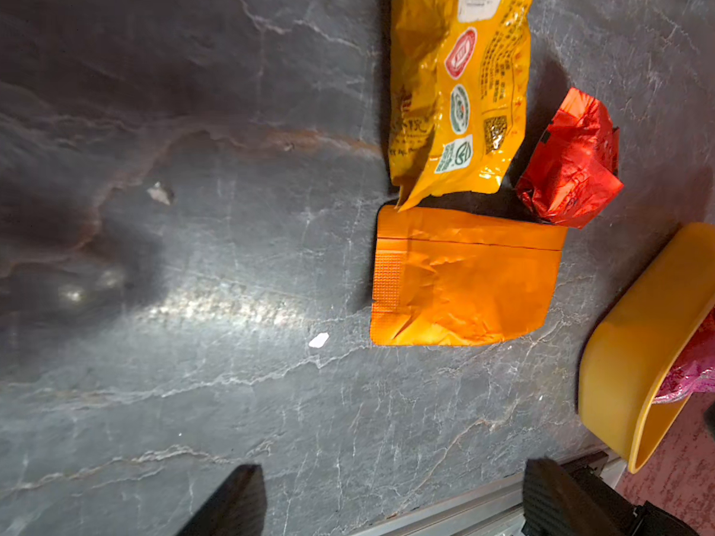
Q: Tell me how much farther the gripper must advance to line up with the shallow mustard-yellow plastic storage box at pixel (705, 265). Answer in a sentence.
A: In the pointing direction, the distance still to close between the jaws and the shallow mustard-yellow plastic storage box at pixel (705, 265) is 10.1 inches.
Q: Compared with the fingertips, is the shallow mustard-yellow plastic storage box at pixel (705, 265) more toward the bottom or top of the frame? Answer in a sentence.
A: The shallow mustard-yellow plastic storage box at pixel (705, 265) is closer to the top edge than the fingertips.
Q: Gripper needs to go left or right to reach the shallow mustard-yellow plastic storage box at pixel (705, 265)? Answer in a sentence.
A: To reach the shallow mustard-yellow plastic storage box at pixel (705, 265), the hand has to go right.
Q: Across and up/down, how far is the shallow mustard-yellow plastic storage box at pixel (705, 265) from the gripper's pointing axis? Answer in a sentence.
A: To center the shallow mustard-yellow plastic storage box at pixel (705, 265) on the tool axis, the gripper moves 11.1 inches to the right and 3.3 inches down.
